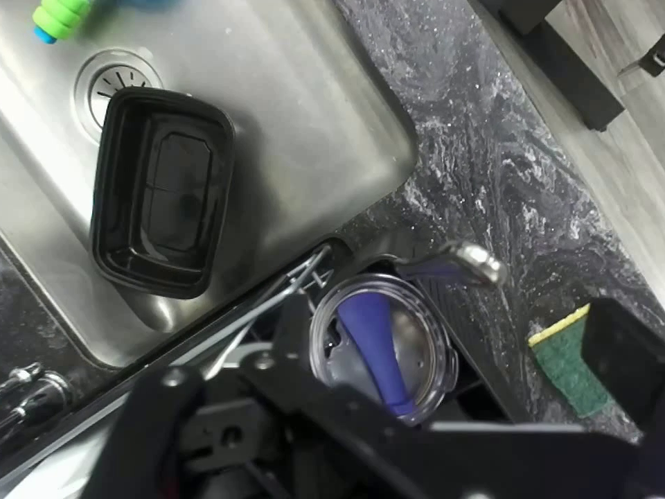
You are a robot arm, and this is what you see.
I want the one farther from the camera, the worktop at pixel (488, 167) or the sink at pixel (308, 118).

The sink

The point at (276, 353) is it farther from camera than the point at (637, 150)?

No

Tell me the distance from the viewpoint to the point at (441, 211). I need it in m.

Approx. 0.431 m

I'd like the distance from the camera to the point at (579, 111). I need it in m.

Approx. 1.170 m

Could you estimate how far the point at (580, 422) is from the camera? I need it in m.

Approx. 0.444 m

